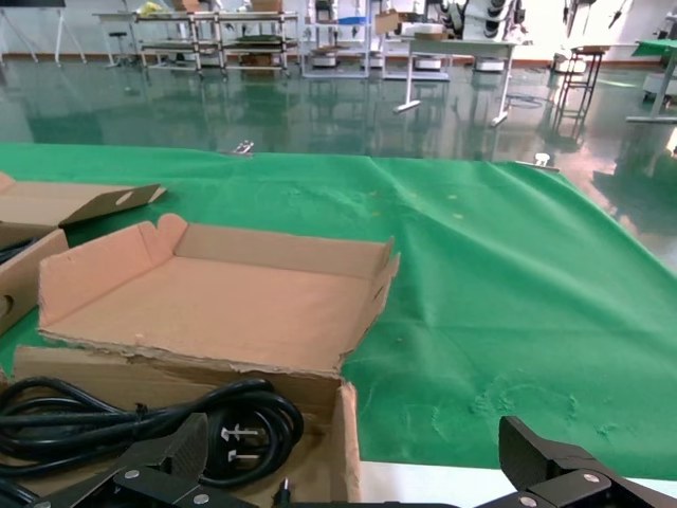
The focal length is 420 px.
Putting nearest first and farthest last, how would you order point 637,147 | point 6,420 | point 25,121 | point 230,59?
point 6,420, point 637,147, point 25,121, point 230,59

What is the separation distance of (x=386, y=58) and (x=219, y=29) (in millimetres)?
1858

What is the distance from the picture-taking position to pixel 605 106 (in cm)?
349.5

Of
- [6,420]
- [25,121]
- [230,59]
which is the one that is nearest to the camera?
[6,420]

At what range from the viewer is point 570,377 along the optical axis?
1.022 ft

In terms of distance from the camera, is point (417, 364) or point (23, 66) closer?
point (417, 364)

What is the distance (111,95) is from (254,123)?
5.858ft

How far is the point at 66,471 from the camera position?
0.251 meters

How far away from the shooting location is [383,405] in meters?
0.296

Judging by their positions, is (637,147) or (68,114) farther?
(68,114)

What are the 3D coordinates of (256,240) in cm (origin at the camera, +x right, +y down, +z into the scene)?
(-9.2, -1.7, 45.4)

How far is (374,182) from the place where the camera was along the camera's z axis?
61.6 centimetres

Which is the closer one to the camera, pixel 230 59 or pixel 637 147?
pixel 637 147

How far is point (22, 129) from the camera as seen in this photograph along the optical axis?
317.2 centimetres

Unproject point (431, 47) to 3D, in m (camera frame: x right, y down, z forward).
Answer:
(0.621, -1.437, 2.831)

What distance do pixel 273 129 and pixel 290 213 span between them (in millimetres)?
2746

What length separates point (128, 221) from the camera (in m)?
0.516

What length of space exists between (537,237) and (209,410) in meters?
0.405

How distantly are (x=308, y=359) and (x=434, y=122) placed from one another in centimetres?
317.8

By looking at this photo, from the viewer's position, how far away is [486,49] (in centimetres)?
273.5

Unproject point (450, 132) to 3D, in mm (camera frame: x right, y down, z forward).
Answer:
(786, -887, 2973)

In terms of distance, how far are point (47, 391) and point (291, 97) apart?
385.8 cm

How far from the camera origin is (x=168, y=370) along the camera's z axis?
28.4 cm
